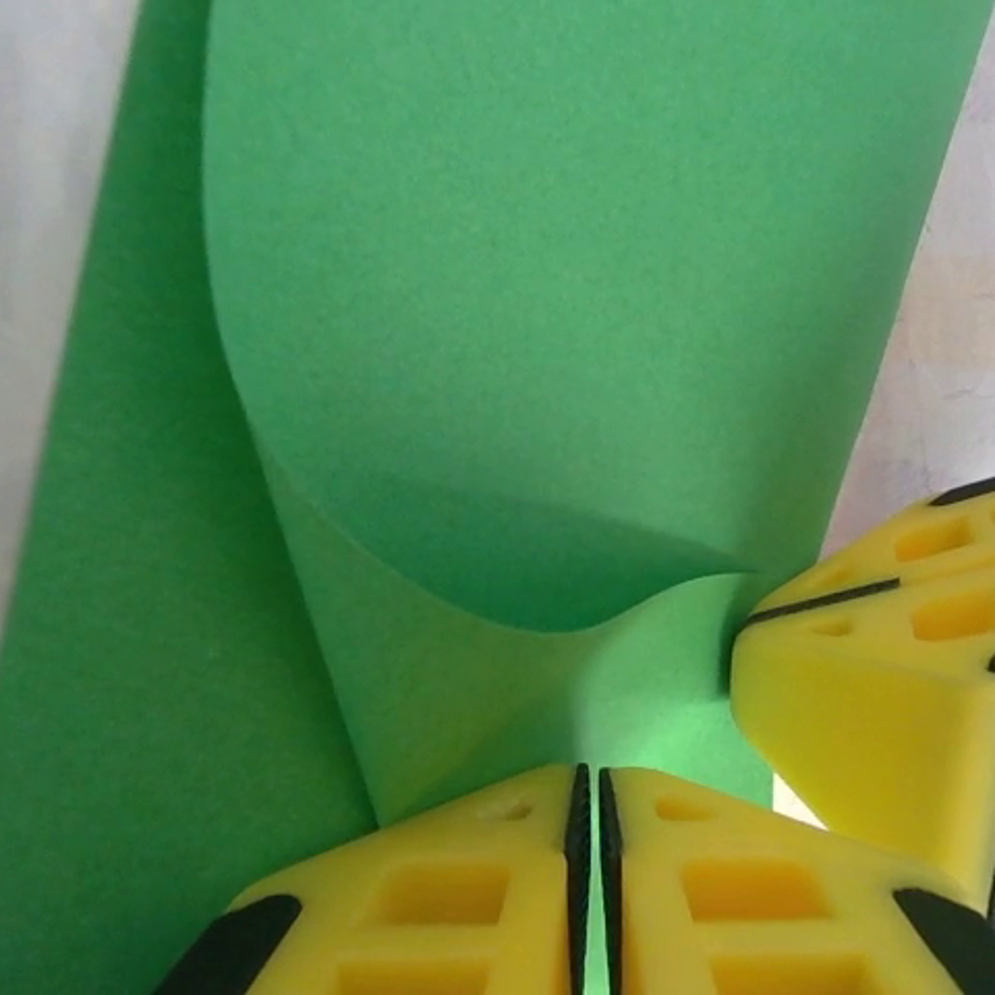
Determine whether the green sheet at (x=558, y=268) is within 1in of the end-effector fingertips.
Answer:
No.
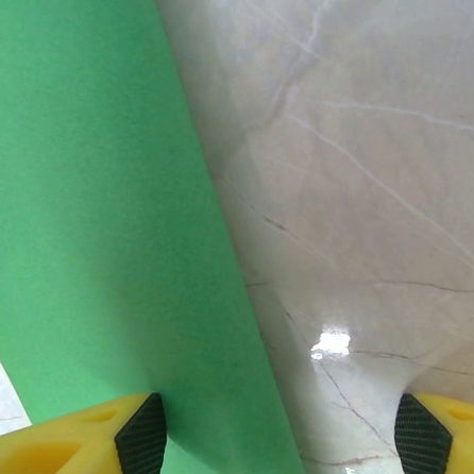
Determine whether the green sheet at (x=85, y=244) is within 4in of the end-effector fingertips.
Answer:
Yes.
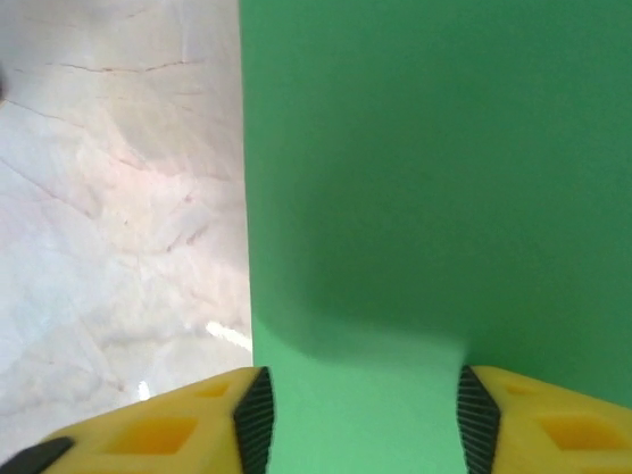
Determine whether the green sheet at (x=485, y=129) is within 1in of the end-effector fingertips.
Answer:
No.
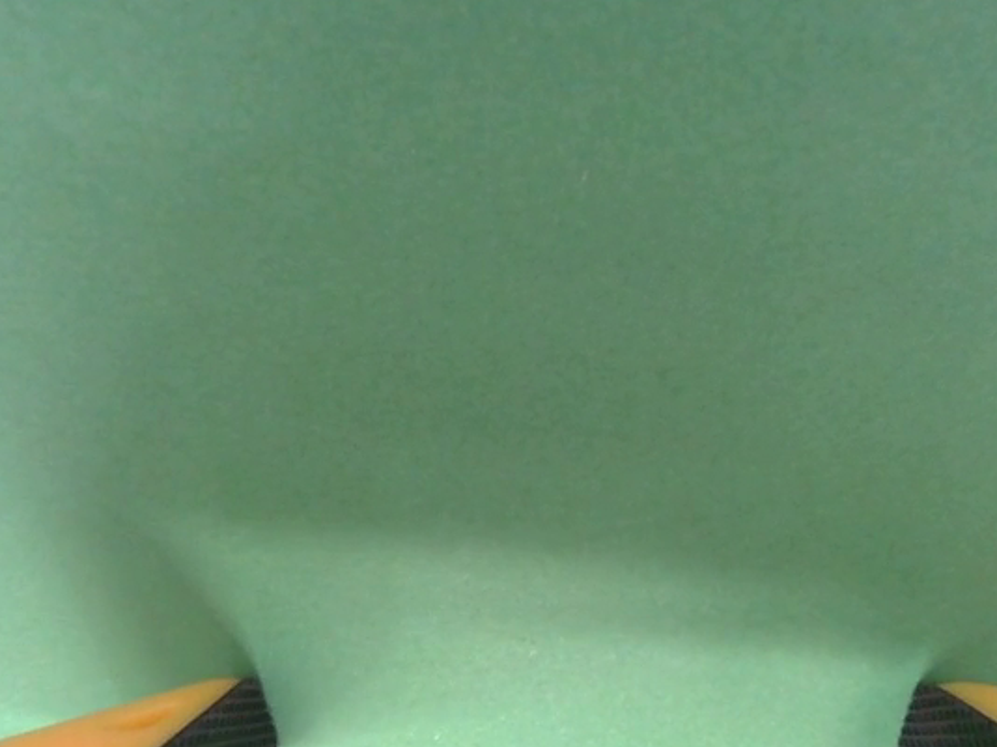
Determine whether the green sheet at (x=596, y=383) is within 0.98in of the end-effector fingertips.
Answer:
No.
